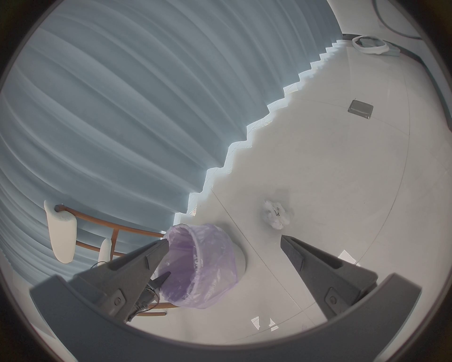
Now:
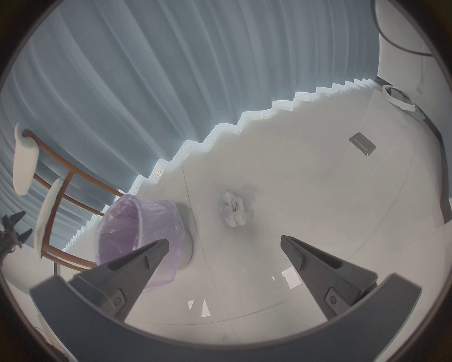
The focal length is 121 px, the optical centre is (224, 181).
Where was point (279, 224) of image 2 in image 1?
[318, 211]
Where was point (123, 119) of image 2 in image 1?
[148, 170]
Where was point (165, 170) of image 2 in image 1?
[199, 200]
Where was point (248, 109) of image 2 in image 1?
[250, 122]
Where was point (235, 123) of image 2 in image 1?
[245, 139]
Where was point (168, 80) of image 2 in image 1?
[177, 125]
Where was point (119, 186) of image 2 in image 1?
[161, 229]
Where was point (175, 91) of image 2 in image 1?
[186, 132]
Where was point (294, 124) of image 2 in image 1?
[295, 118]
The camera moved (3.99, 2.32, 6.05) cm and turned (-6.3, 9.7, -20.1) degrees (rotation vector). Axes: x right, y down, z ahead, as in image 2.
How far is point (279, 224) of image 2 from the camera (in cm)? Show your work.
Match in image 1: (318, 211)
Lens distortion: too large to triangulate
Depth by eye ≈ 34.7 cm
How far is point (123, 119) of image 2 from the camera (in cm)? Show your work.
Match in image 1: (148, 170)
Lens distortion: too large to triangulate
Depth by eye ≈ 42.0 cm
